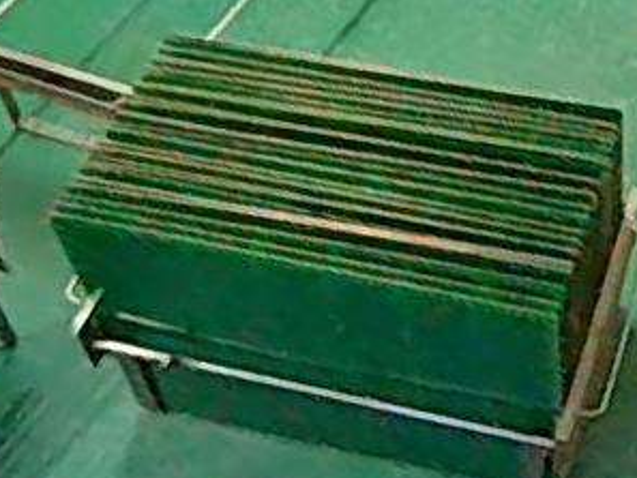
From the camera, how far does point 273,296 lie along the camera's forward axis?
5.808 ft

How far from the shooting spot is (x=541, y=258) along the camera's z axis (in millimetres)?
1551

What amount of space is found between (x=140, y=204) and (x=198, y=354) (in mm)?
258

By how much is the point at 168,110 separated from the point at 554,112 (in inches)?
20.15

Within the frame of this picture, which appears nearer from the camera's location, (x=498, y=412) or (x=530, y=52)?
(x=498, y=412)

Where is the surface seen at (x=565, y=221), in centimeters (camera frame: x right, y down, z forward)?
(30.2, -2.2, 156.2)

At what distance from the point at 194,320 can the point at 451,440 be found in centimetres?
39.7

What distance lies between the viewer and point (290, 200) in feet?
5.496

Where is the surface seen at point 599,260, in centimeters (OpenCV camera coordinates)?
(35.2, 2.6, 158.7)

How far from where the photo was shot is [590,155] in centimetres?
157.9

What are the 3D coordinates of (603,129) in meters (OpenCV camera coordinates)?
(0.355, -0.138, 1.582)

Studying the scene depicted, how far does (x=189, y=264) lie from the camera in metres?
1.794

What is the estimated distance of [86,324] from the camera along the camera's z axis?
1.784 meters

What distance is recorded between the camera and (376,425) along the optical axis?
1.856 meters

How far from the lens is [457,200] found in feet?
5.353

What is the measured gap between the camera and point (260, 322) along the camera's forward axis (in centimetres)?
177.5

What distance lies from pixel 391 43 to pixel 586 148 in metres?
0.972

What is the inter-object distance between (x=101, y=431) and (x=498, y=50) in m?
1.013

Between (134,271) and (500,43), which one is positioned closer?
(134,271)

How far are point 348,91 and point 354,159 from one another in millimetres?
96

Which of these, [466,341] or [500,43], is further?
[500,43]

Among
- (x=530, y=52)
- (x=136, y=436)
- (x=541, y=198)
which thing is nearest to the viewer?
(x=541, y=198)

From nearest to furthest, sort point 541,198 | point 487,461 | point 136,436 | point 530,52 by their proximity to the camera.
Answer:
point 541,198, point 487,461, point 136,436, point 530,52
